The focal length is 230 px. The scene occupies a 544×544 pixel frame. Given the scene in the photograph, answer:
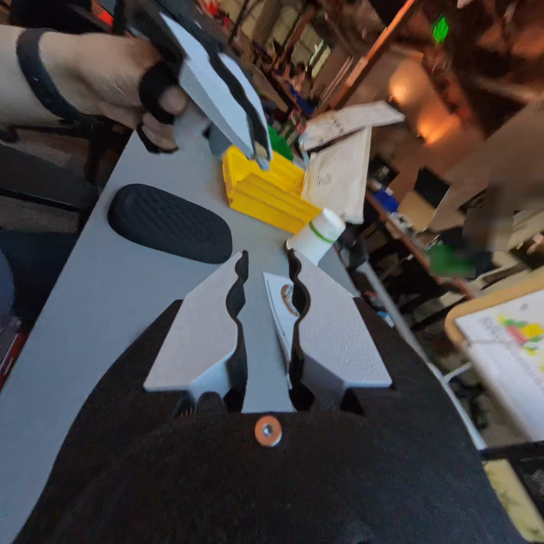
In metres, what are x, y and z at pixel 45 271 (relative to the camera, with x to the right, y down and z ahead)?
(-0.297, -0.001, 0.299)

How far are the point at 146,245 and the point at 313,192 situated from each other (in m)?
0.466

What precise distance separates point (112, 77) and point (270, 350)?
32.9cm

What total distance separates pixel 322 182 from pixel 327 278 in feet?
1.910

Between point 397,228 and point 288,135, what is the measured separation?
125.4cm

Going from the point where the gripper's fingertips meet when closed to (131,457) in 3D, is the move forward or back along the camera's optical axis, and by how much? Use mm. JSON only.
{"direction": "back", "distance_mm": 107}

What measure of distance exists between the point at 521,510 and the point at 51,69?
2.088ft

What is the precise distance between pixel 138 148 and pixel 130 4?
374 millimetres

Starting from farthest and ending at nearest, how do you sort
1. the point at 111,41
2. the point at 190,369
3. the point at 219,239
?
the point at 219,239 → the point at 111,41 → the point at 190,369

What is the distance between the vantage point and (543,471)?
0.246 metres

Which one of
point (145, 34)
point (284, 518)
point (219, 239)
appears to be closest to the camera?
point (284, 518)

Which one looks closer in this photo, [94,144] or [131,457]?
[131,457]

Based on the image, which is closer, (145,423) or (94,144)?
(145,423)

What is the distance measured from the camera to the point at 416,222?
2.022 meters

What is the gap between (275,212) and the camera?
542 mm

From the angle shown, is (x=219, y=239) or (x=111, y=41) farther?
(x=219, y=239)

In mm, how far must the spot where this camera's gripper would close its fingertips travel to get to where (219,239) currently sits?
260

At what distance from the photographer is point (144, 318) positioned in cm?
25.8

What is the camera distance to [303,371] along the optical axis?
2.84 inches

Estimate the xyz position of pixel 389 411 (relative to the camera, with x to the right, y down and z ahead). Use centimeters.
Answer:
(2.9, 3.5, 5.7)

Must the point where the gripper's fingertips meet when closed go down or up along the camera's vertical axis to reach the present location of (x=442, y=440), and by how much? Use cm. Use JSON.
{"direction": "down", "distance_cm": 5.1}

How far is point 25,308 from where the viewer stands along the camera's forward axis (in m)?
0.254

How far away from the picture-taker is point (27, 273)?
0.941 ft

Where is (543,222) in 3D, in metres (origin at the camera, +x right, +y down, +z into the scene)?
(3.973, -0.728, 3.342)

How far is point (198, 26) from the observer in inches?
6.55

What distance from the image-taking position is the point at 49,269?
0.994 feet

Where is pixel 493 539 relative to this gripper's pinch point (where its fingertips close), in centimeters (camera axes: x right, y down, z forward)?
(3.9, 5.9, -11.4)
